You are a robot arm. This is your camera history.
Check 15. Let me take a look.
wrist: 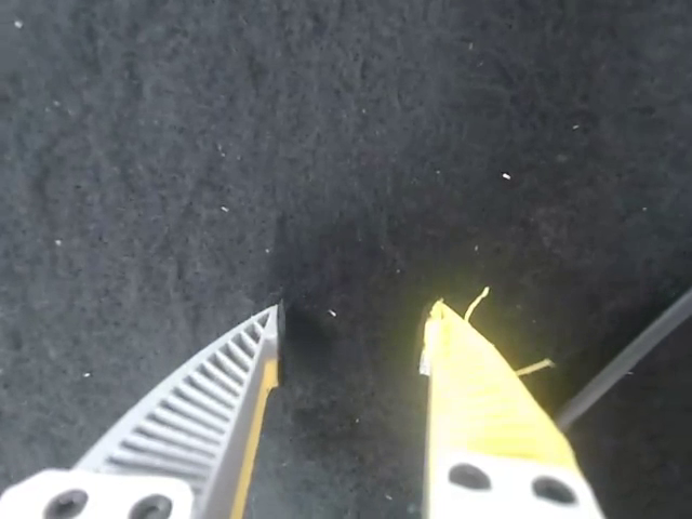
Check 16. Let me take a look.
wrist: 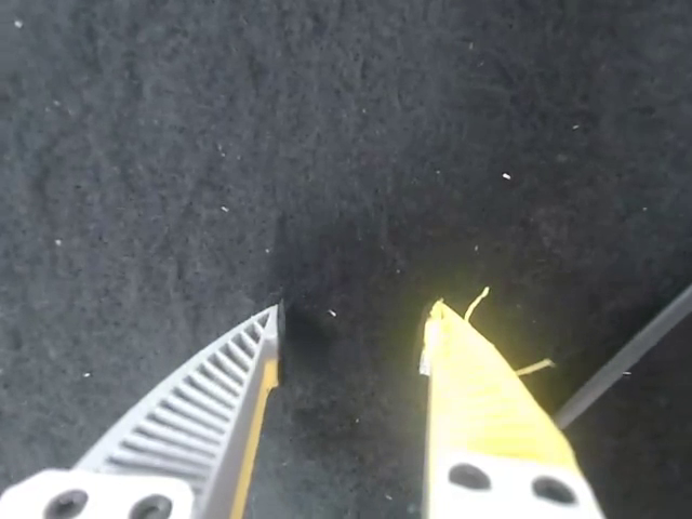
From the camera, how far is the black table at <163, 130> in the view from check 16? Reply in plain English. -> That's 11.7 cm.
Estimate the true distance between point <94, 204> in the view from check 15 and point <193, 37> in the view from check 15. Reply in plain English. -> About 4.6 cm.
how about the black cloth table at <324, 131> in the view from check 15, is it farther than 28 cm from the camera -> No
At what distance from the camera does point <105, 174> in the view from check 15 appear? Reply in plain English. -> I'd estimate 11.9 cm.
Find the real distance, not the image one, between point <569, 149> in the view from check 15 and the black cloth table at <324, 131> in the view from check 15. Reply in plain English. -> Looks like 5.7 cm.
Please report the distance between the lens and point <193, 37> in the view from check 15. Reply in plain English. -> Approximately 11.3 cm.
